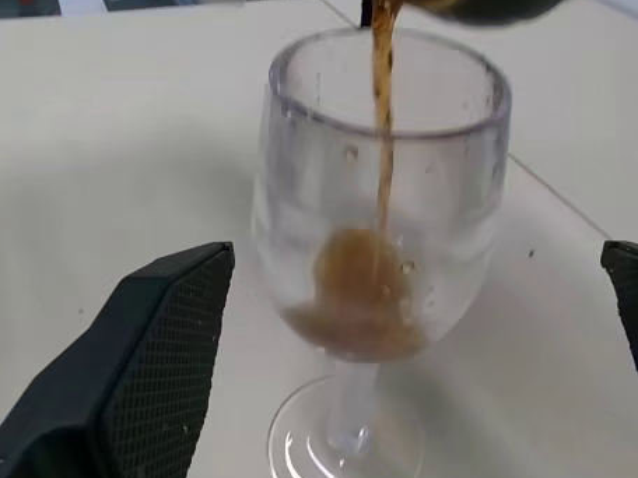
1. What is the depth value of the point at column 179, row 309? [cm] A rough figure will do. Answer in a sentence.
It's 8 centimetres away.
2. From where the camera sits, does the point at column 326, row 271 lie nearer than the point at column 232, row 438?
Yes
3. Depth of the point at column 468, row 161 from the viewer? [cm] A rough figure will do. Answer in a sentence.
The camera is 13 centimetres from the point at column 468, row 161.
4. Using depth, how far is the point at column 192, row 269 from the point at column 232, row 438? [cm] A rough figure will do. Tell me briefly.
Somewhere around 18 centimetres.
5. Length of the straight line joining the point at column 216, row 316 and the point at column 28, row 190? [cm] A rough figure will do. Tell me briefly.
Just about 32 centimetres.
6. am i right that the point at column 28, row 190 is further from camera than the point at column 216, row 316
Yes
